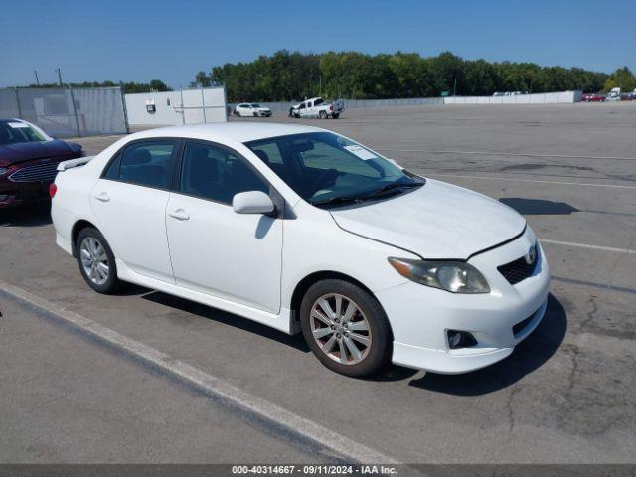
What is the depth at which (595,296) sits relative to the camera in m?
4.98

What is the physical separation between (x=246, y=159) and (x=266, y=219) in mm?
554

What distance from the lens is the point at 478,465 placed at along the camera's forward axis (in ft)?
9.26

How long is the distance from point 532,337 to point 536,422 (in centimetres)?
116

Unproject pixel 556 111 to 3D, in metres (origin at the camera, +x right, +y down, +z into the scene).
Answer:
(20.79, -11.07, 47.97)

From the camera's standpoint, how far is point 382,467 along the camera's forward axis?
2.85 meters

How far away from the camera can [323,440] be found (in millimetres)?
3074

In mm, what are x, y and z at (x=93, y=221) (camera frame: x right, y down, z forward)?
(-2119, -164, 5191)

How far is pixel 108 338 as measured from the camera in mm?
4457

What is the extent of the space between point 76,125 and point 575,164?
81.6 ft

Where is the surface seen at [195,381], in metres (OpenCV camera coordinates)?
(-0.84, 0.98, 3.76)

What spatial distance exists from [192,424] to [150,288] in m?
2.04

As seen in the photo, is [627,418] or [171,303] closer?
[627,418]

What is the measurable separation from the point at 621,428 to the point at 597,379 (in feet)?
1.86

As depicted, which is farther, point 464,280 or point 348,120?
point 348,120

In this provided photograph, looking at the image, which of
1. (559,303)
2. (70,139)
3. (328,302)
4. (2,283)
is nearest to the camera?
(328,302)

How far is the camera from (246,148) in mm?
4211

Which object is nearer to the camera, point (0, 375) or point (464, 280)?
point (464, 280)

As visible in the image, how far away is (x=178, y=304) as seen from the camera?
5.16 metres

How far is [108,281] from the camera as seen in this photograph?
17.3ft

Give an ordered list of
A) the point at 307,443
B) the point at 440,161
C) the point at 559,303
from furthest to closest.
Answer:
the point at 440,161 → the point at 559,303 → the point at 307,443

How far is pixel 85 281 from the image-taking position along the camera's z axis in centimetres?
572

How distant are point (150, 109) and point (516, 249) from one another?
42855 mm
